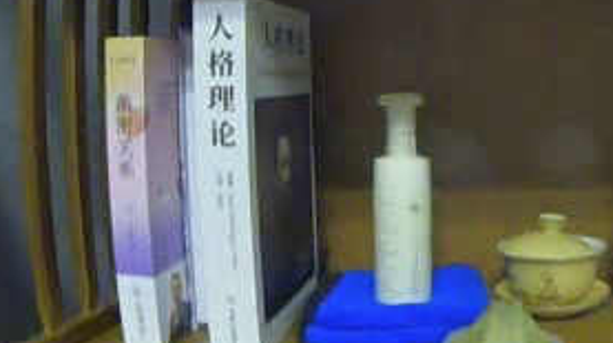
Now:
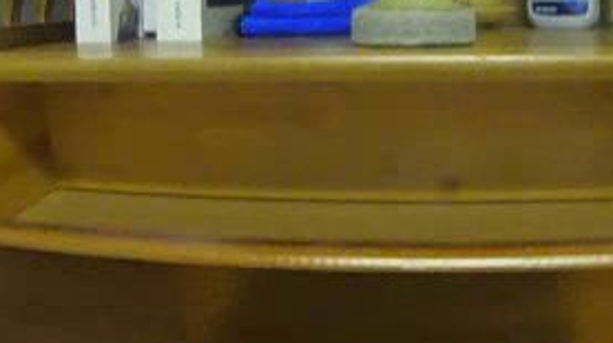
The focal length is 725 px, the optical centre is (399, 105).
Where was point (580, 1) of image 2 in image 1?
out of view
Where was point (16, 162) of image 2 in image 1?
out of view
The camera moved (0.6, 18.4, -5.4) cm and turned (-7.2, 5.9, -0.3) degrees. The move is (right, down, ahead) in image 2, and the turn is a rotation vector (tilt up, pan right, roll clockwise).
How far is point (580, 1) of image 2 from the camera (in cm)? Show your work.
Match in image 1: out of view, so can't triangulate
Depth by eye ≈ 58.1 cm
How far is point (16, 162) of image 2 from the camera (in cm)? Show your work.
Match in image 1: out of view, so can't triangulate
Depth by eye ≈ 41.8 cm
